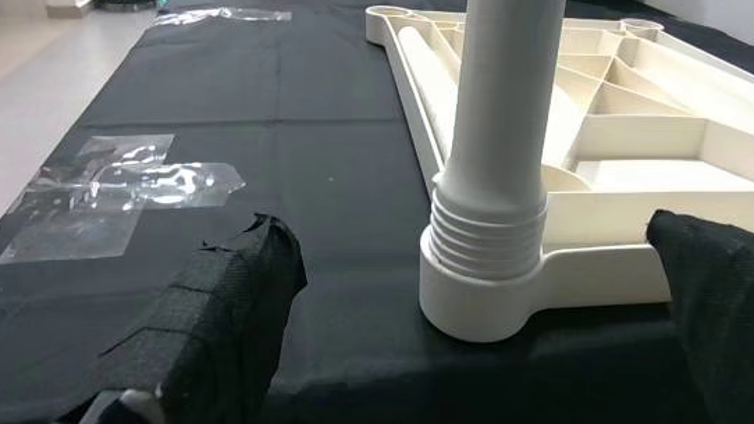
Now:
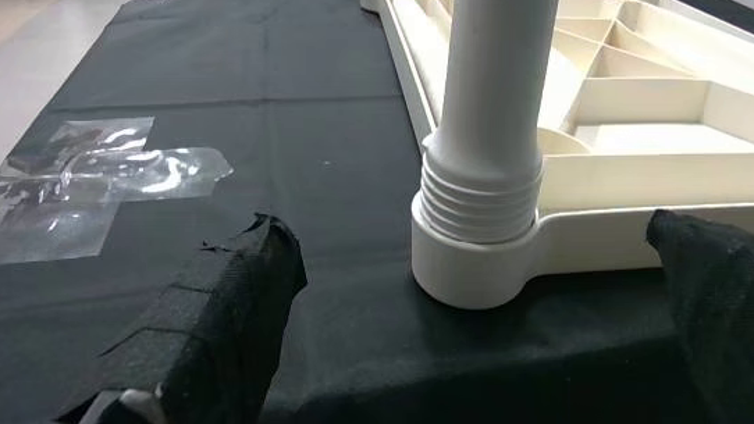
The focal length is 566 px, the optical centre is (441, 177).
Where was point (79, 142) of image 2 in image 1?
[106, 155]
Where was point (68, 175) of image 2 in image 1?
[96, 185]
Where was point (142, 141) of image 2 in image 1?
[163, 155]
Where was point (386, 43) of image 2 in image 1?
[391, 76]
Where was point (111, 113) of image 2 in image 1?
[135, 130]
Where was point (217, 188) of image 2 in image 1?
[230, 199]
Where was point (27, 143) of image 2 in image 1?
[58, 155]
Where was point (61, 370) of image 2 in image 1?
[89, 354]
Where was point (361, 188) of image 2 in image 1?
[362, 203]
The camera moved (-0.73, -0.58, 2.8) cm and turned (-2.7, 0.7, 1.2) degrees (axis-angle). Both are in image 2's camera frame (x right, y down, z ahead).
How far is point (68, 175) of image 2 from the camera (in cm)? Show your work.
Same point in image 1: (96, 185)
Lens distortion: small
Corrected for the turn = (96, 185) rotated by (2.7, -0.7, -1.2) degrees = (86, 166)
Parallax in x = 86 - 68 = 18 px
Pixels from centre = 86 - 441 = -355 px
Depth = (focal length * move right - pixels from centre * move ahead) / parallax = (566 * (-0.73) - (-355) * 2.8) / 18 = (-413.18 - (-994)) / 18 = 580.82 / 18 = 32.3 cm
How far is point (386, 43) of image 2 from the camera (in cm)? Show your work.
Same point in image 1: (391, 76)
Lens distortion: small
Corrected for the turn = (391, 76) rotated by (2.7, -0.7, -1.2) degrees = (381, 49)
Parallax in y = 49 - 43 = 6 px, too small to triangulate
Depth ≈ 57.6 cm
